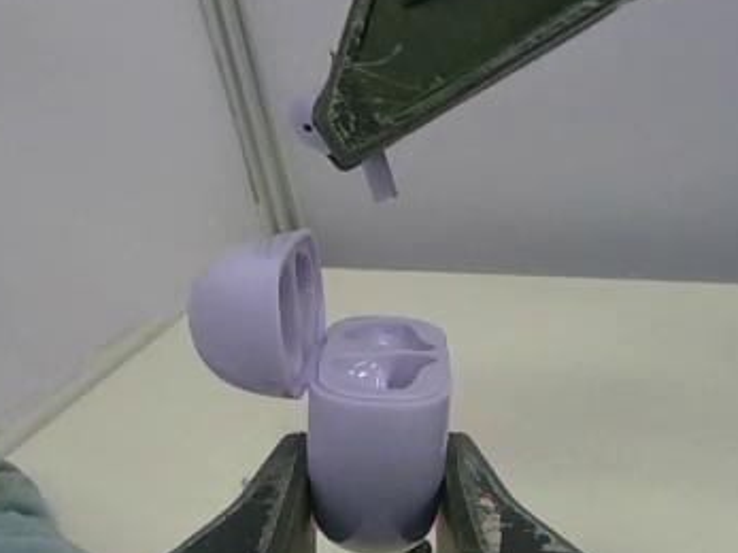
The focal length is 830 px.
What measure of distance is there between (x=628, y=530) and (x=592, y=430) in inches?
3.97

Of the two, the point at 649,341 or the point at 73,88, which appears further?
the point at 73,88

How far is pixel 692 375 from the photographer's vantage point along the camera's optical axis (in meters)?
0.603

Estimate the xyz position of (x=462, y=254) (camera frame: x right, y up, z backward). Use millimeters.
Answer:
(103, 23, -914)

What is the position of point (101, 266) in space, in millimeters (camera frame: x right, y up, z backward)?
(-251, 8, -787)

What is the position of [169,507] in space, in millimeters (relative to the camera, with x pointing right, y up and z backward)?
(-142, -164, -582)

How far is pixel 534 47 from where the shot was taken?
0.183 metres

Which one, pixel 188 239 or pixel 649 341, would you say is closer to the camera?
pixel 649 341

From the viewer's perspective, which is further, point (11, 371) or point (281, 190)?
point (281, 190)

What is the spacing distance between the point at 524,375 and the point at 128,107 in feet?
1.493

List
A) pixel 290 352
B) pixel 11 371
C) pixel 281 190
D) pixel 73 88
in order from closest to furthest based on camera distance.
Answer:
pixel 290 352
pixel 11 371
pixel 73 88
pixel 281 190

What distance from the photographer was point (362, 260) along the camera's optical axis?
0.983m

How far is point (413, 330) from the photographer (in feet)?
0.429

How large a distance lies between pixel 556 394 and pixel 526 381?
1.19 inches

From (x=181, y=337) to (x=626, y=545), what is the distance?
0.506 m

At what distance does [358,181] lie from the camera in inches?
36.82

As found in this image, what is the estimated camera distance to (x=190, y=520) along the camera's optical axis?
0.564m

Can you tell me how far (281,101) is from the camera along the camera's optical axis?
0.933m

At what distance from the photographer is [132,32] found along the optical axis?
32.09 inches

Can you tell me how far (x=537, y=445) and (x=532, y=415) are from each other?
34mm

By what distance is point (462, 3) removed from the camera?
0.600 feet

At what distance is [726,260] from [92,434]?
1.958 ft

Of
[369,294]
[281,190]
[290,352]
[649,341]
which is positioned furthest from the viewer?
[281,190]
